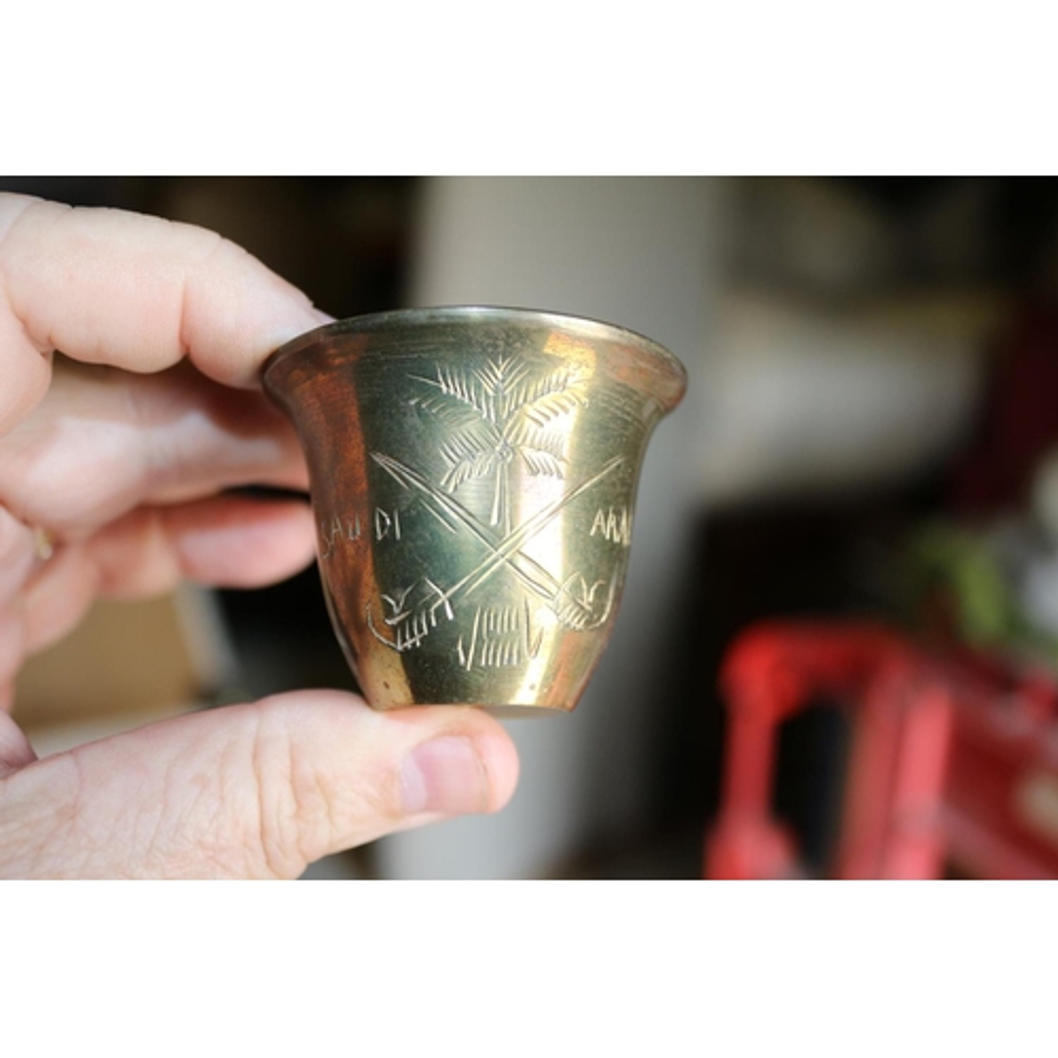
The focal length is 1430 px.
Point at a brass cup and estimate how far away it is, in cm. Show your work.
Position in the image: (475, 494)
Edge pixels: (470, 307), (479, 705)
Size in the image = √((479 − 470)² + (705 − 307)²) = 398 px
Actual size ≈ 5.1 cm
Distance = focal length × actual size ÷ size in the image = 1430 × 5.1 ÷ 398 = 18.3 cm
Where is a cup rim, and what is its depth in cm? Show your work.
Position in the image: (485, 314)
Edge pixels: (274, 352), (684, 369)
Size in the image = √((684 − 274)² + (369 − 352)²) = 410 px
Actual size ≈ 5.1 cm
Distance = focal length × actual size ÷ size in the image = 1430 × 5.1 ÷ 410 = 17.8 cm
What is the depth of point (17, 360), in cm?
20.7
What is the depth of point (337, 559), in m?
0.192
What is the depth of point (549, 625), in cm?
18.7
